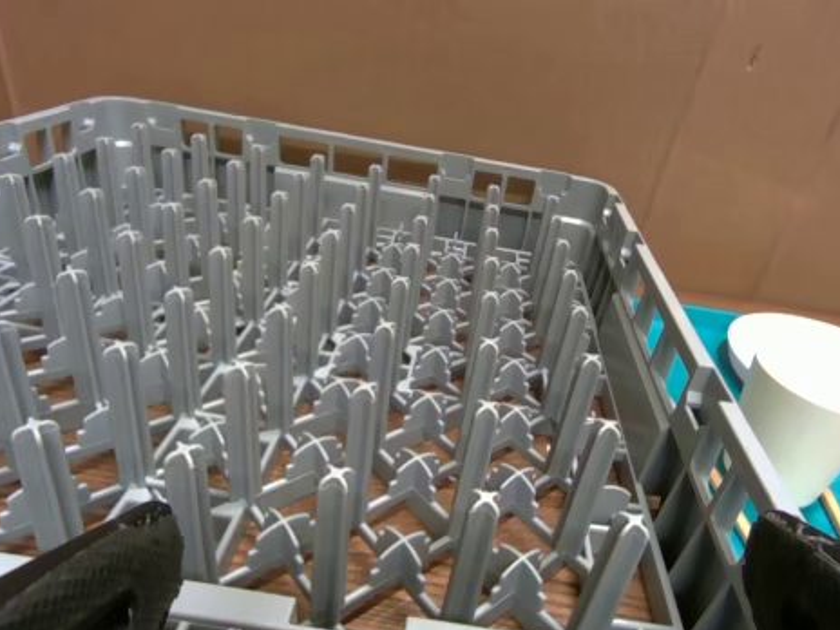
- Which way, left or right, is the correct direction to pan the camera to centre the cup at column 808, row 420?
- right
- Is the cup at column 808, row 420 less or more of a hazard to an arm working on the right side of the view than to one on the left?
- more
